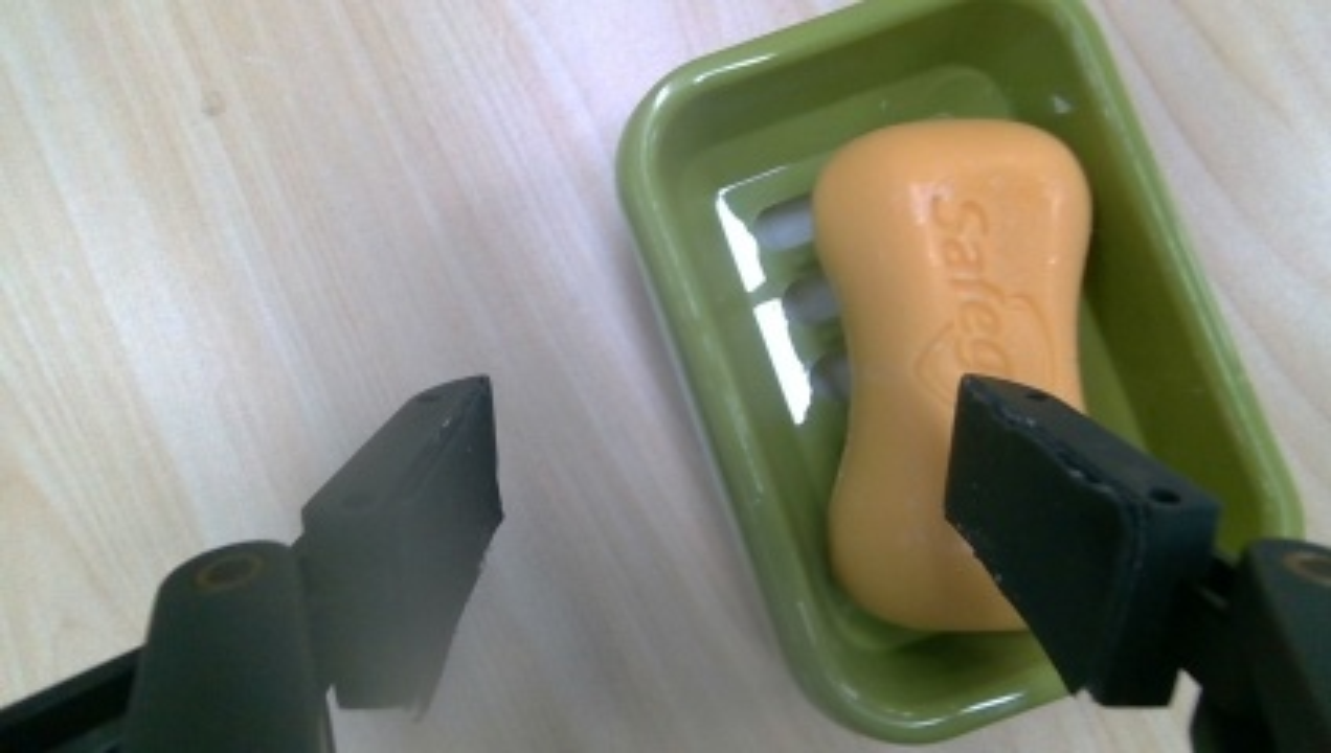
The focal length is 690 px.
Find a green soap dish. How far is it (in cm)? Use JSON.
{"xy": [742, 123], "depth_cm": 14.1}
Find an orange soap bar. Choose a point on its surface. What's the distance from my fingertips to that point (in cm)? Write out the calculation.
Where the fingertips would meet: at (718, 415), depth ~ 11.2 cm
Orange soap bar: at (949, 196), depth ~ 11.6 cm
Forward = object depth - fingertip depth = 11.6 - 11.2 = 0.4 cm
Right of the fingertips ~ 4.0 cm
Down from the fingertips ~ -3.7 cm
Total distance = sqrt(forward**2 + right**2 + down**2) = sqrt(0.4**2 + 4.0**2 + (-3.7)**2) = 5.5 cm
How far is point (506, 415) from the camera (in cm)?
15.8
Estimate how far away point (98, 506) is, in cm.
15.7
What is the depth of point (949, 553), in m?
0.116
